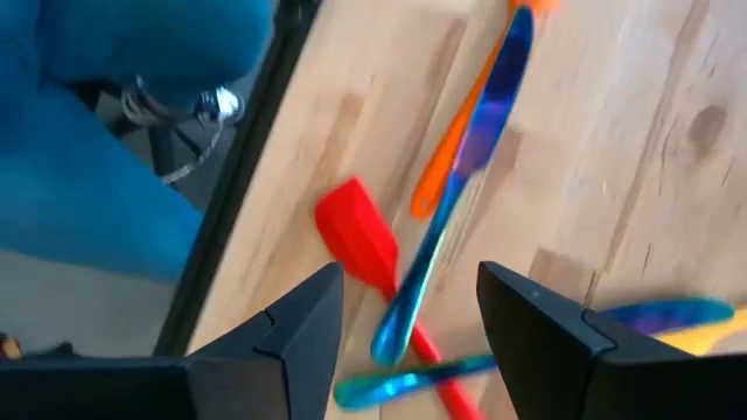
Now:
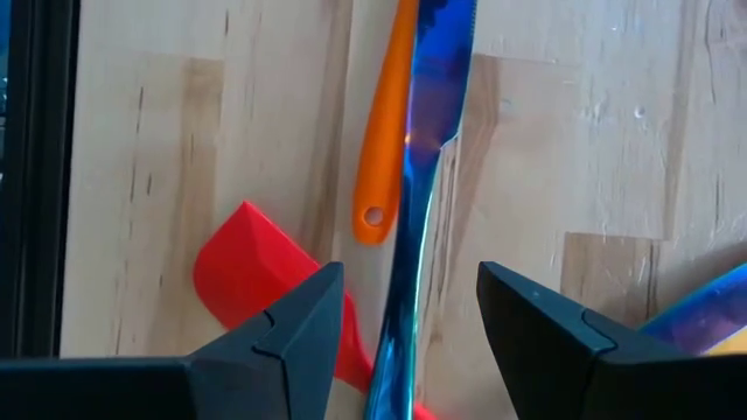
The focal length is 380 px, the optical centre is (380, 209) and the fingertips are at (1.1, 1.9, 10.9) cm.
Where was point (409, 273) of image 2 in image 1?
[431, 246]
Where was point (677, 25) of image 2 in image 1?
[644, 139]
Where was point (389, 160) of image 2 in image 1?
[440, 174]
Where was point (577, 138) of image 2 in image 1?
[560, 193]
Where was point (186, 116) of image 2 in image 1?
[336, 121]
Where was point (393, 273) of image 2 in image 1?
[422, 242]
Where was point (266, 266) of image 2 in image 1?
[357, 217]
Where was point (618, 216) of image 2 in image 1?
[576, 247]
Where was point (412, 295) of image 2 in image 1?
[429, 259]
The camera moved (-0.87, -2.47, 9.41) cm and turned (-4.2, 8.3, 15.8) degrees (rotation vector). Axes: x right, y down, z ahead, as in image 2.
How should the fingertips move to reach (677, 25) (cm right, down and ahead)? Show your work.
Match in image 1: (644, 139)
Lens distortion: small
With the camera's turn undone = (644, 139) rotated by (4.2, -8.3, -15.8) degrees = (545, 58)
Parallax in x = 545 - 677 = -132 px
Pixels from centre = 545 - 380 = 165 px
Depth = (focal length × move right - pixels from centre × move ahead) / parallax = (380 × (-0.87) - 165 × 9.41) / (-132) = (-330.6 - 1552.65) / (-132) = -1883.25 / (-132) = 14.3 cm
Right of the camera ≈ 11.4 cm
Down from the camera ≈ -7.0 cm
Offset = (right, down, depth) - fingertips = (11.4, -7.0, 14.3) - (1.1, 1.9, 10.9) = (10.3, -8.9, 3.4) cm
Would closing now pinch that exact spot? no
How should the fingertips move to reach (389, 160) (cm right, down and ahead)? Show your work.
Match in image 1: (440, 174)
Lens distortion: small
With the camera's turn undone = (440, 174) rotated by (4.2, -8.3, -15.8) degrees = (370, 139)
Parallax in y = 139 - 160 = -21 px
Pixels from centre = 139 - 209 = -70 px
Depth = (focal length × move down - pixels from centre × move ahead) / parallax = (380 × (-2.47) - (-70) × 9.41) / (-21) = (-938.6 - (-658.7)) / (-21) = -279.9 / (-21) = 13.3 cm
Right of the camera = (x - centre x) × depth / focal length = (389 - 380) × 13.3 / 380 = 0.3 cm
Down from the camera = (y - centre y) × depth / focal length = (160 - 209) × 13.3 / 380 = -1.7 cm
Offset = (right, down, depth) - fingertips = (0.3, -1.7, 13.3) - (1.1, 1.9, 10.9) = (-0.8, -3.6, 2.4) cm
Would closing now pinch that exact spot? no
